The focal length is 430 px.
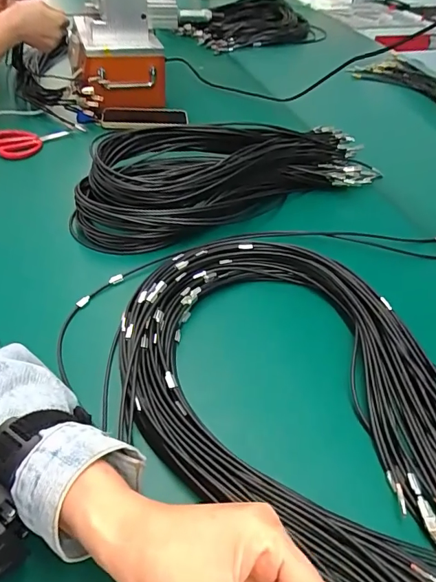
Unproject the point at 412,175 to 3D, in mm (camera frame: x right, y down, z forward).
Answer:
(511, -302, 1116)

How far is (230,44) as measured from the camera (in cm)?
135.7

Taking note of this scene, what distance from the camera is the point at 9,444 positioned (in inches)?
10.58

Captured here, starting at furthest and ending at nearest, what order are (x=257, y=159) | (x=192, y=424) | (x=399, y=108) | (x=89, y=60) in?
(x=399, y=108), (x=89, y=60), (x=257, y=159), (x=192, y=424)

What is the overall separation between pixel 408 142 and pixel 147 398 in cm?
101.0

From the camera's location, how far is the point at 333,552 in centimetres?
30.1

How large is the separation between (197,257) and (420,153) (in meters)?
0.844

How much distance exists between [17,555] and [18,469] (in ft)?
0.177

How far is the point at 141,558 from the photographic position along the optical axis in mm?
201

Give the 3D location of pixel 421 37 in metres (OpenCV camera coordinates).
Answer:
(0.885, -1.098, 1.846)

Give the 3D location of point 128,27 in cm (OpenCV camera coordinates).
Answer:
(-18.5, -54.3, 89.5)

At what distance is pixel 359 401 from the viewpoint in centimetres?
41.3

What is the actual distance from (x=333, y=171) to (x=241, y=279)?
0.289 metres

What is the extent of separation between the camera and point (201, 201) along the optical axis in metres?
0.592

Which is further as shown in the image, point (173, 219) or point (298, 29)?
point (298, 29)

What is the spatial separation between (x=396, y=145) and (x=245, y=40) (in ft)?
2.078

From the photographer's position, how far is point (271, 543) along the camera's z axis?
0.659 ft

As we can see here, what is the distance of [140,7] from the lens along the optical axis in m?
0.877

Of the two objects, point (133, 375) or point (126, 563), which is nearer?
point (126, 563)

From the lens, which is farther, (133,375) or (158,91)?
(158,91)

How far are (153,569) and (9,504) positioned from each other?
123 millimetres

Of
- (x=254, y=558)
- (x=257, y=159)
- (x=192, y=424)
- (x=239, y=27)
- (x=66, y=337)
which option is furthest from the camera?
(x=239, y=27)

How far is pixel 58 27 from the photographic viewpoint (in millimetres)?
823
